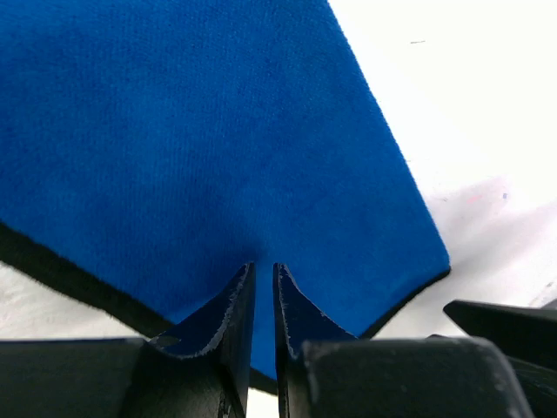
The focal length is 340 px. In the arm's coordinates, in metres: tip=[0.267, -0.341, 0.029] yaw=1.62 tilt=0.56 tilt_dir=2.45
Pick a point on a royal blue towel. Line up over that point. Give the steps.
Royal blue towel: pixel (186, 139)
Spot straight below the gripper: (256, 254)
Offset right in the image ~ -0.025 m
Offset up in the image ~ 0.055 m
Image right, in the arm's axes = (cos(yaw), sin(yaw)) = (cos(1.62), sin(1.62)) = (-0.049, 0.999)
Image up, in the arm's axes = (-sin(yaw), cos(yaw)) = (-0.999, -0.049)
Move = offset right * image right + offset up * image up = -0.025 * (-0.049, 0.999) + 0.055 * (-0.999, -0.049) = (-0.054, -0.028) m
Target = tip + move = (0.267, -0.341) + (-0.054, -0.028) = (0.213, -0.369) m
Length of the move = sqrt((-0.054)**2 + (-0.028)**2) = 0.061 m
Lined up before the move (within 0.02 m)? 0.061 >= 0.02, so no
